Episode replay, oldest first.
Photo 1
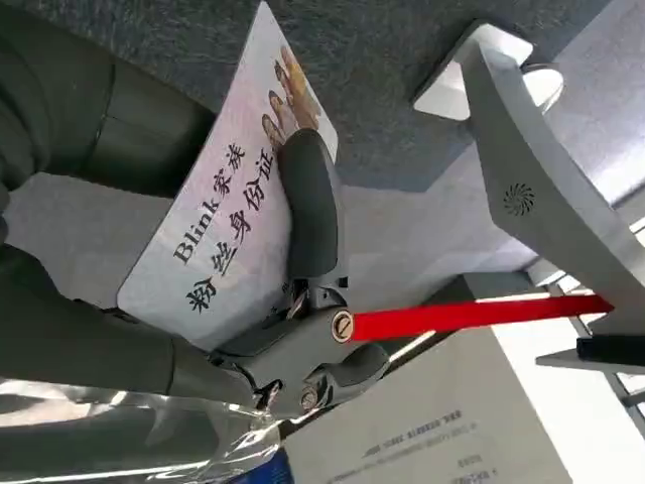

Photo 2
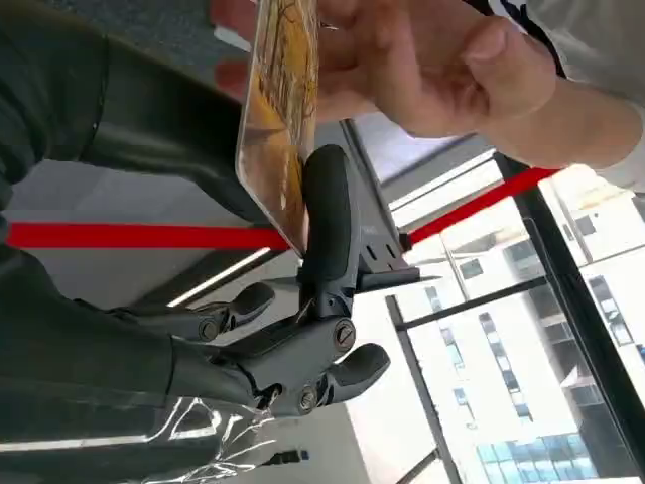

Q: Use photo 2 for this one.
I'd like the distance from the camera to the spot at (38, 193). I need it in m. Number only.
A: 2.07
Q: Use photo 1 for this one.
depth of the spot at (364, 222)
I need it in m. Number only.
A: 2.11
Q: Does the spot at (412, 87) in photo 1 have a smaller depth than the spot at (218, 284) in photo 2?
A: Yep
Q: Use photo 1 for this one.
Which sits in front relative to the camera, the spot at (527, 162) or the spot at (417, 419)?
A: spot at (527, 162)
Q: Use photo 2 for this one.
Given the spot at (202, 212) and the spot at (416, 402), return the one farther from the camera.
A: spot at (416, 402)
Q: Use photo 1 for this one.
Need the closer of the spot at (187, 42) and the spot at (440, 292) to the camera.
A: spot at (187, 42)
